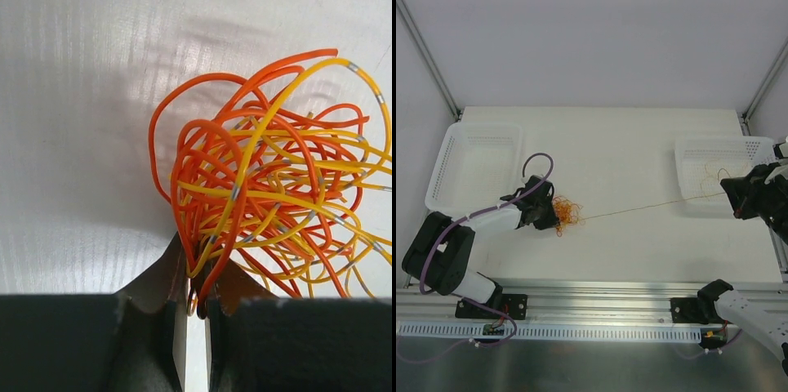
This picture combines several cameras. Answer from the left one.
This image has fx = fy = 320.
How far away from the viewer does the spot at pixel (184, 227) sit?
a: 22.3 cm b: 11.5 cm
b
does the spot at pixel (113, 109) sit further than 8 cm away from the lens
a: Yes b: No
a
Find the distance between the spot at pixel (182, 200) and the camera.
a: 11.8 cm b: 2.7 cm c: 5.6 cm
a
